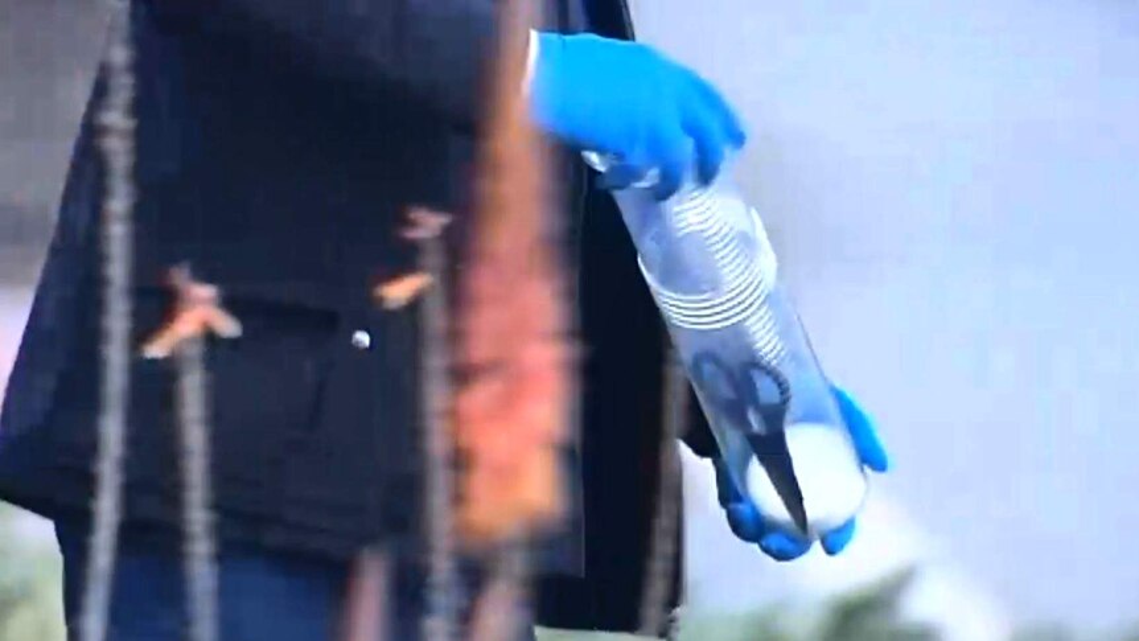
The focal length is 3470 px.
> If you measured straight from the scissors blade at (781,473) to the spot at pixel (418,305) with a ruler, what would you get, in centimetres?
About 41.8 cm.
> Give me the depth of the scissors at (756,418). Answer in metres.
About 2.600 m.
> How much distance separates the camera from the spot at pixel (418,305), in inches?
About 92.4 in.
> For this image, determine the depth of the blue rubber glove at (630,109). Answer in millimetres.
About 2347 mm.
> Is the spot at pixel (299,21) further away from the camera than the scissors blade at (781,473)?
No.
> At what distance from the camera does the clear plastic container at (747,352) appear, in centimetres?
About 255.3 cm.
